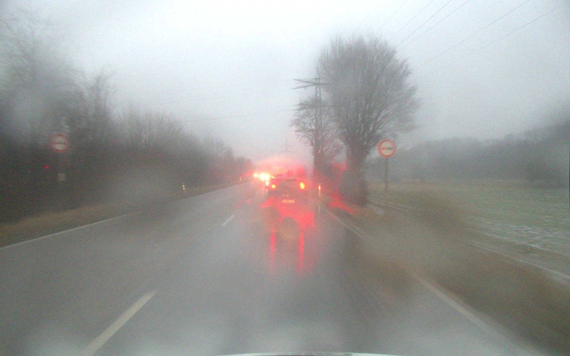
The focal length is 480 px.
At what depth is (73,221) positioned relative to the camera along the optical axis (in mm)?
14510

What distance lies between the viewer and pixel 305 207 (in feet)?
60.2

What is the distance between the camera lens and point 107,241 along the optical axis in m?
11.0

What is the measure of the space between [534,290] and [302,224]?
41.1 feet

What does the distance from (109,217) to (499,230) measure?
75.0ft

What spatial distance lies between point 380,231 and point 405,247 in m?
3.03

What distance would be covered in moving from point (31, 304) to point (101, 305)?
0.79m

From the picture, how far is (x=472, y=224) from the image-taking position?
32.8 meters

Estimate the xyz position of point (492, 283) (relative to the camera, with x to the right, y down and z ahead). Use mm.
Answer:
(3007, 1525, 7088)

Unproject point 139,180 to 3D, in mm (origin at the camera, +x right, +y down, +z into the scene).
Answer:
(-11541, 402, 36979)

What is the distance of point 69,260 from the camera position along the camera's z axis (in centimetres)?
856

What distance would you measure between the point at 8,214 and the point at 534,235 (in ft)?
84.6

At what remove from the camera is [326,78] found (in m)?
32.8

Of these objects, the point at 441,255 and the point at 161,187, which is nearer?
the point at 441,255

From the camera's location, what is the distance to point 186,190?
3281 cm

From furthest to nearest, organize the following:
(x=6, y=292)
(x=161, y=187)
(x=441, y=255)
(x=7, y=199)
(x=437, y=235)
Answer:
(x=161, y=187)
(x=7, y=199)
(x=437, y=235)
(x=441, y=255)
(x=6, y=292)

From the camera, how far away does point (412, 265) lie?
8.68 meters

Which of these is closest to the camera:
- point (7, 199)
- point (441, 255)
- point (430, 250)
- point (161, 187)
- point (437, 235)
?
point (441, 255)

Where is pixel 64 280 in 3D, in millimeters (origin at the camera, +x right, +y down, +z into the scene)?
(-3255, 1458, 6938)

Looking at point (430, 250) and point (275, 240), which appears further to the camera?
point (275, 240)

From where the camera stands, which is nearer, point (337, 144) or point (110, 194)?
point (337, 144)

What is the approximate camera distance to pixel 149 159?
43.6 meters

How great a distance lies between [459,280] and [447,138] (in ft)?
28.4
